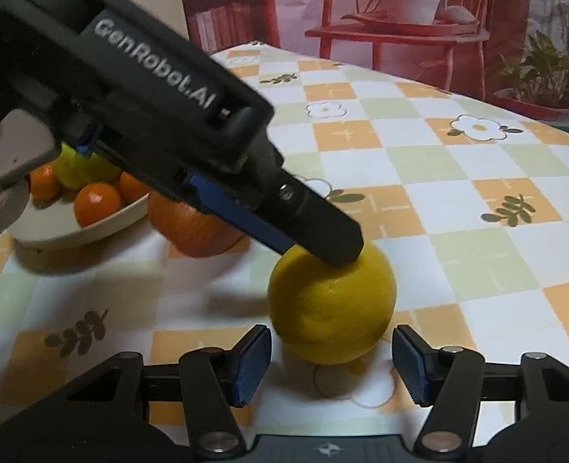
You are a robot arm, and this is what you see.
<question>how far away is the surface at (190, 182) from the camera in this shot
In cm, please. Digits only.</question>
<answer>16.3</answer>
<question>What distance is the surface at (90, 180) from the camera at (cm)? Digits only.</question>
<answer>26.2</answer>
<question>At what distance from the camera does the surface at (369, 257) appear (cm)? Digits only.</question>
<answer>13.7</answer>
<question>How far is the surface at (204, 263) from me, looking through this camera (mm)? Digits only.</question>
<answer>228</answer>
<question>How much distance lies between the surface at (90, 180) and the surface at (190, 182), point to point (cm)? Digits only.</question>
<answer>14.7</answer>
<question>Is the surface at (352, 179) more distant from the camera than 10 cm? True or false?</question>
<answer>true</answer>
